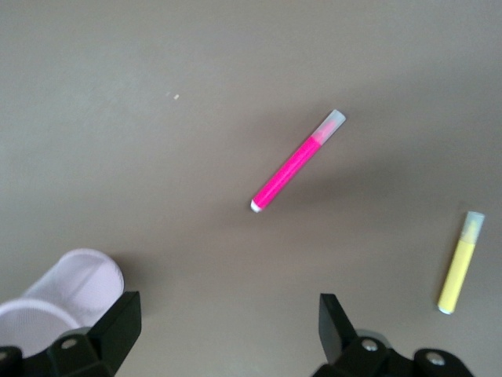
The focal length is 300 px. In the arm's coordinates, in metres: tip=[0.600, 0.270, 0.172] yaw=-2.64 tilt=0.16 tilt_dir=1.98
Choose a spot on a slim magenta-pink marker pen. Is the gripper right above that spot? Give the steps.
Slim magenta-pink marker pen: at (303, 153)
Going straight down, the gripper lands at: (243, 199)
Error right in the image ≈ 0.063 m
Error up in the image ≈ 0.053 m
Image right, in the arm's axes = (cos(yaw), sin(yaw)) = (cos(-2.64), sin(-2.64)) = (-0.877, -0.481)
Image up, in the arm's axes = (-sin(yaw), cos(yaw)) = (0.481, -0.877)
Move = error right · image right + error up · image up = 0.063 · (-0.877, -0.481) + 0.053 · (0.481, -0.877) = (-0.030, -0.077) m
Goal = tip + move = (0.600, 0.270) + (-0.030, -0.077) = (0.570, 0.193) m
Length of the move = √((-0.030)² + (-0.077)²) = 0.083 m
Lined up (within 0.02 m)? 0.083 ≥ 0.02, so no
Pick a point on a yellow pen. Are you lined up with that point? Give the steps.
Yellow pen: at (466, 245)
Going straight down, the gripper lands at: (243, 199)
Error right in the image ≈ 0.257 m
Error up in the image ≈ -0.055 m
Image right, in the arm's axes = (cos(yaw), sin(yaw)) = (cos(-2.64), sin(-2.64)) = (-0.877, -0.481)
Image up, in the arm's axes = (-sin(yaw), cos(yaw)) = (0.481, -0.877)
Move = error right · image right + error up · image up = 0.257 · (-0.877, -0.481) + (-0.055) · (0.481, -0.877) = (-0.252, -0.075) m
Goal = tip + move = (0.600, 0.270) + (-0.252, -0.075) = (0.348, 0.195) m
Length of the move = √((-0.252)² + (-0.075)²) = 0.263 m
Lined up (within 0.02 m)? 0.263 ≥ 0.02, so no
